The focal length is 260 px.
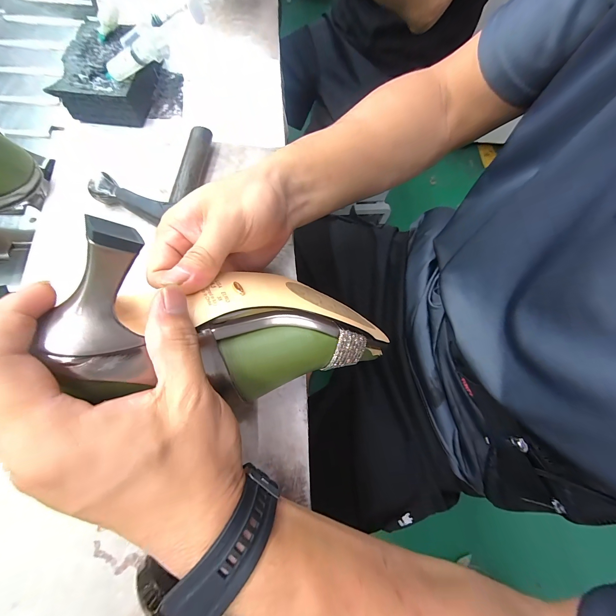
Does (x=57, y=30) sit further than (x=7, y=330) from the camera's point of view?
Yes

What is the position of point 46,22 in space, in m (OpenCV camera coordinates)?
(-0.447, -0.488, 0.448)

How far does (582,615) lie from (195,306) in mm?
291

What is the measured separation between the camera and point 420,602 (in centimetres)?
14.1

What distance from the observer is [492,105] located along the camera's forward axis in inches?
9.93

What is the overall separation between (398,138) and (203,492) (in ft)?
1.073

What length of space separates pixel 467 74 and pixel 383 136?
91 mm

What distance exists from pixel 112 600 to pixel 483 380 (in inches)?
12.94

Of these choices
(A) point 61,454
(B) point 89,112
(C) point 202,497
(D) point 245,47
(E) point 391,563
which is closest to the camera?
(A) point 61,454

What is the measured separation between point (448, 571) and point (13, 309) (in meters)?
0.287

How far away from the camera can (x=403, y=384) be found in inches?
15.21

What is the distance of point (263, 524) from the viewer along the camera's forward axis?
133mm

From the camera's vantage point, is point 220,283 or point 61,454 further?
point 220,283

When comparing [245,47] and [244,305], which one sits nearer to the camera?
[244,305]

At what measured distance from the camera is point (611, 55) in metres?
0.168

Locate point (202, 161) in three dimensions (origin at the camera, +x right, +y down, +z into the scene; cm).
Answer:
(-11.5, -16.0, 28.7)

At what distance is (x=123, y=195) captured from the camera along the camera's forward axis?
25.5cm

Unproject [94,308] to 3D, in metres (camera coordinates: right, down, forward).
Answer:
(-0.106, 0.000, 0.129)

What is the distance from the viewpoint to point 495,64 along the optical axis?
222 mm

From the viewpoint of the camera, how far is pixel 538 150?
0.718ft

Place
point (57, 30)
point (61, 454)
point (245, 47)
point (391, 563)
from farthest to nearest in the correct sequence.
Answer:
point (57, 30), point (245, 47), point (391, 563), point (61, 454)

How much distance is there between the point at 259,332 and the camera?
18.4cm

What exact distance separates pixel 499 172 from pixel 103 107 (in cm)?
42.5
